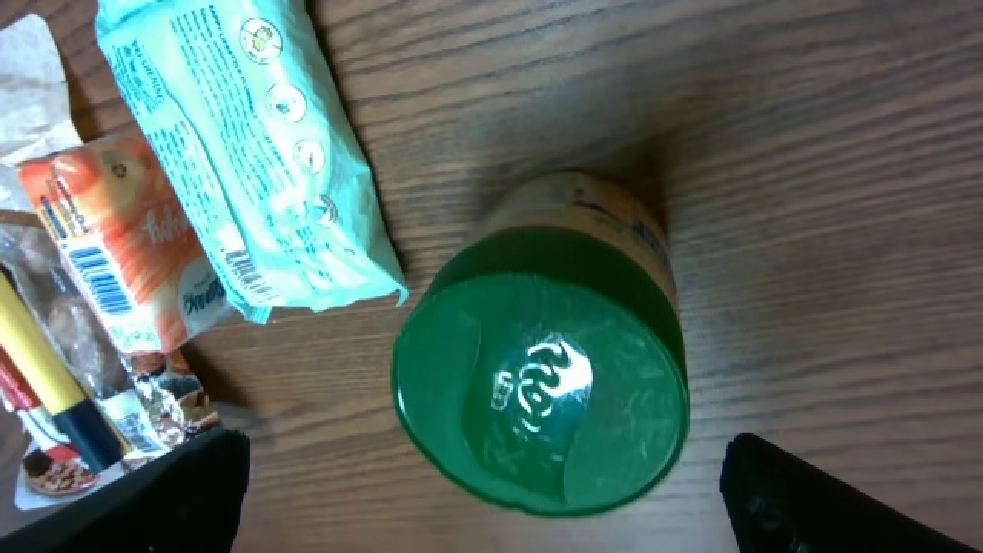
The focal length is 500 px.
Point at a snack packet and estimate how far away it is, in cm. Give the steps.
Pixel: (97, 189)
Edges: (77, 149), (180, 344)
Apparent size = sqrt((180 - 77)**2 + (344 - 149)**2) = 221 px
Physical size ~ 7.4 cm
Depth = focal length * physical size / apparent size = 500 * 7.4 / 221 = 16.7 cm
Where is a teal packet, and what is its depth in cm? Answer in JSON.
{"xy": [217, 60], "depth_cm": 15.5}
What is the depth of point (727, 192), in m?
0.157
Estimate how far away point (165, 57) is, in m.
0.158
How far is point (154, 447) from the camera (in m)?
0.235
